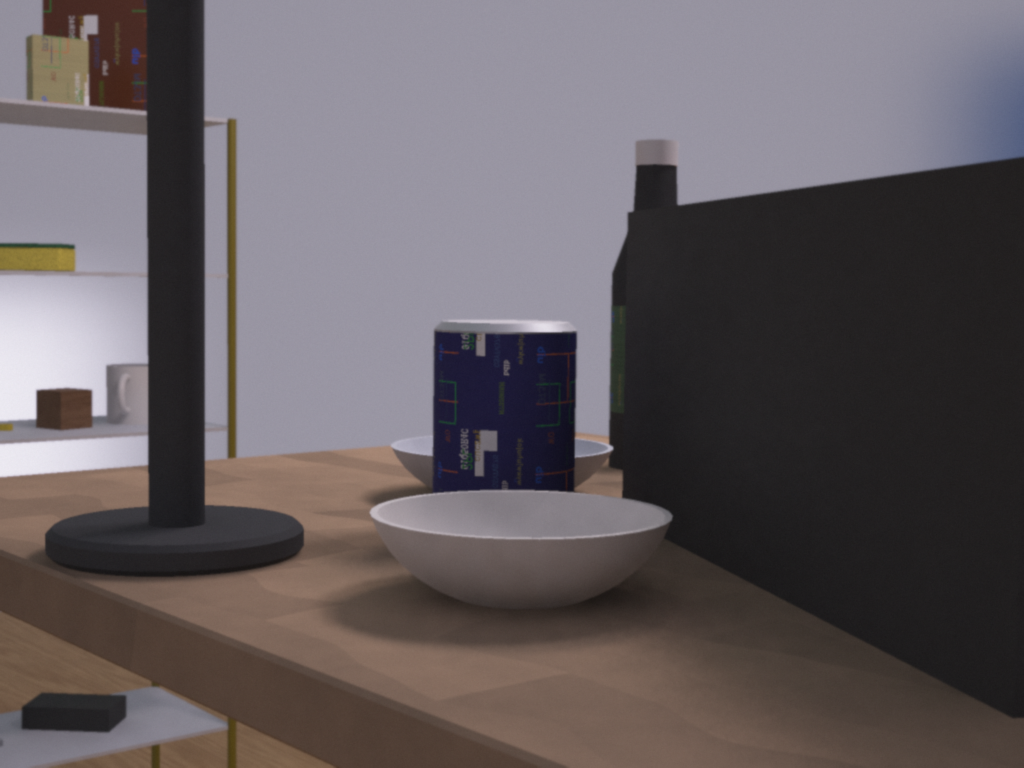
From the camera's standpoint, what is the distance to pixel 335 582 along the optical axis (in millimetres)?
617

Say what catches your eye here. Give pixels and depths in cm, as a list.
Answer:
- bowl (520,560): 53.9 cm

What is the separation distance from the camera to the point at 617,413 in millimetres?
1006

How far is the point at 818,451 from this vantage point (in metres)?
0.563

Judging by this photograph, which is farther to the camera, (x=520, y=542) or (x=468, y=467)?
(x=468, y=467)

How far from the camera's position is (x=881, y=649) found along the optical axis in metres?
0.514

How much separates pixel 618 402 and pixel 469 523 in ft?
1.228

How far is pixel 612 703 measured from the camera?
445 mm

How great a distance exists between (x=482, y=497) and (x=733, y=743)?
0.263 m

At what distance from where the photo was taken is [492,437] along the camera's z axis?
707 millimetres

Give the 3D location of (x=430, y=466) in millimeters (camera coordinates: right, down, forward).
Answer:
(-47, 48, 823)

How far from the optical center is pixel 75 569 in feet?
2.080

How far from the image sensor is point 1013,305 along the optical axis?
0.434 meters

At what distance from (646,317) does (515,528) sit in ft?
0.545

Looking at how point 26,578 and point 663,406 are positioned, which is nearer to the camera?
point 26,578

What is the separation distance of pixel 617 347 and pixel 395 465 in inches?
7.00

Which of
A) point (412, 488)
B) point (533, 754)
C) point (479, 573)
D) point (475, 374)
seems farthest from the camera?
point (412, 488)

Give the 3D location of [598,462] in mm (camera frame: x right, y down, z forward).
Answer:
(51, 46, 842)
